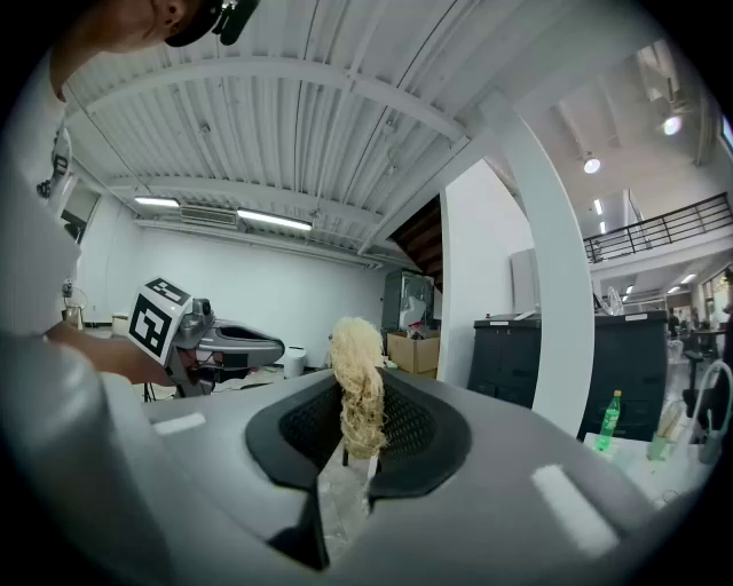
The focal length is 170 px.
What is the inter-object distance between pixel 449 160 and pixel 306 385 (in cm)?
185.8

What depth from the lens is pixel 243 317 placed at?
318.6 cm

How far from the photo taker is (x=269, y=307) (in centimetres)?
340.5

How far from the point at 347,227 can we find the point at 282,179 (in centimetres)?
144.7

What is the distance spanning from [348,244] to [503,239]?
300.6 centimetres

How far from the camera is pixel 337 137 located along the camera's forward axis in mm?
1416

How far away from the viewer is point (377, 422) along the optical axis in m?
0.088

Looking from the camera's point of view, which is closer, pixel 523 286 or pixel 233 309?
pixel 523 286

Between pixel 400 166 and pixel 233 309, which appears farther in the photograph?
pixel 233 309

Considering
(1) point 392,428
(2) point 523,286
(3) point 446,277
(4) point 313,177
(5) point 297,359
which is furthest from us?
(5) point 297,359

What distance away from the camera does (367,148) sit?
1.530 metres

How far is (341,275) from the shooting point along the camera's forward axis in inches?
160.02

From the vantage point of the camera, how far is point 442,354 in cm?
132.5

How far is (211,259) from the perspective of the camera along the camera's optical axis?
307.8 centimetres

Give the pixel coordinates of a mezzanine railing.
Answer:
[657,223]

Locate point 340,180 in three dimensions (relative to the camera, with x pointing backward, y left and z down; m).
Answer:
(-2.050, 0.327, -1.408)

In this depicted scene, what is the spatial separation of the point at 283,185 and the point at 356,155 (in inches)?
48.17

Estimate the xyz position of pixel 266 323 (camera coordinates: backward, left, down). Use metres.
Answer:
(-3.326, 2.103, 0.769)
